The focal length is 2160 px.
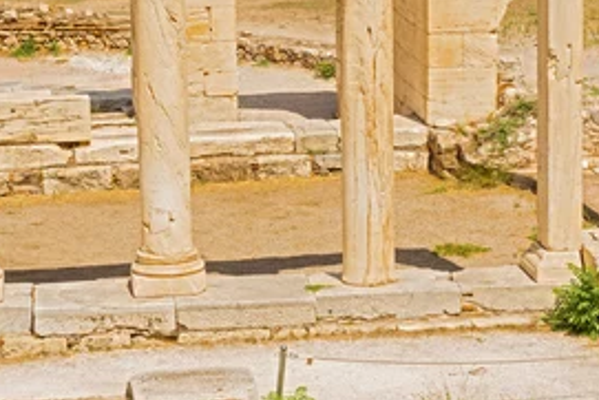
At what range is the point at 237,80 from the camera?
2406cm

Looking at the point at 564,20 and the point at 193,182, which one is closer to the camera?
the point at 564,20

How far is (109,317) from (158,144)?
50.4 inches

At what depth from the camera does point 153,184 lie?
15323 millimetres

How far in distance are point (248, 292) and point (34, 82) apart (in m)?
10.3

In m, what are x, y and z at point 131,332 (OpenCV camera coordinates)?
(-1.17, 0.92, 15.05)

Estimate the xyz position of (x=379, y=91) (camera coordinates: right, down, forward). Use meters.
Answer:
(0.57, -0.77, 15.48)

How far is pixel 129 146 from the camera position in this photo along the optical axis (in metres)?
21.0

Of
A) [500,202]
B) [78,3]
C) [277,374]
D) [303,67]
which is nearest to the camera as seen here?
[277,374]

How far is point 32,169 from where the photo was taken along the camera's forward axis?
20770 millimetres

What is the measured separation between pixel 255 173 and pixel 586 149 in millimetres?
3291

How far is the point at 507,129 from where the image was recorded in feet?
68.9

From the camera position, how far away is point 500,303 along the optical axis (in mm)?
15423

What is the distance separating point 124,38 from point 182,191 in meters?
12.1

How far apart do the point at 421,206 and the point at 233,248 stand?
216 centimetres

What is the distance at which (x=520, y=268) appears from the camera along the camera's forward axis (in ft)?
52.6

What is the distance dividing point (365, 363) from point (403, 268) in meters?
2.00

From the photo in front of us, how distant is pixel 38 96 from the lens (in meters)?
21.0

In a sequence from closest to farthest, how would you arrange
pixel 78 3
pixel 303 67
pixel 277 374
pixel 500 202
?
pixel 277 374
pixel 500 202
pixel 303 67
pixel 78 3

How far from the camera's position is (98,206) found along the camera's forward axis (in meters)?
20.3

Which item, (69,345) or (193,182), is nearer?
(69,345)

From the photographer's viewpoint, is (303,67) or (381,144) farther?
(303,67)

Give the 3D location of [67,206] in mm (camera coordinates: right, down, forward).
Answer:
(-2179, 63, 20303)
